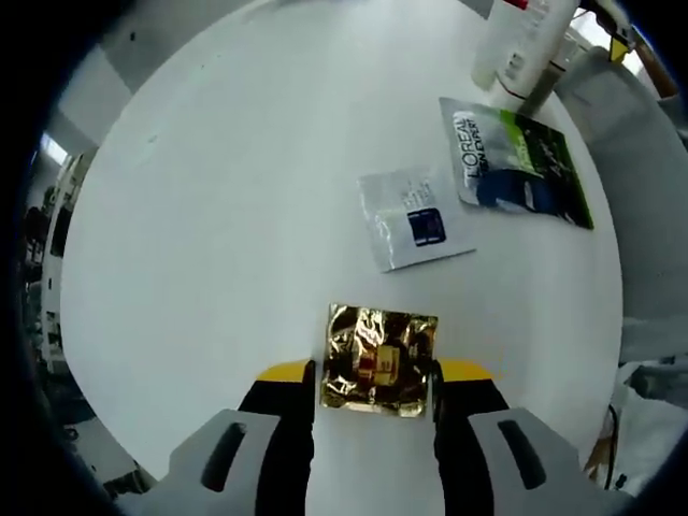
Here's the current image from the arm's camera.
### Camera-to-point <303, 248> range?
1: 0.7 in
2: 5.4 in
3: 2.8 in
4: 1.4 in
2

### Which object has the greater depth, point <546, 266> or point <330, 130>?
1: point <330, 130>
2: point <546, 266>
1

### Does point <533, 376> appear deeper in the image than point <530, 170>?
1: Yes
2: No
2

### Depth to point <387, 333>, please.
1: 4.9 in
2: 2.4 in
1

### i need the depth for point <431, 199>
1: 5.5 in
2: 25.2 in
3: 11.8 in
1

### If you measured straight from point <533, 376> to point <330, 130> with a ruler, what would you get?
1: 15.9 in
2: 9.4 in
2

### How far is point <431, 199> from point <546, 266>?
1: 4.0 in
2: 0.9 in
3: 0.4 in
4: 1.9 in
1

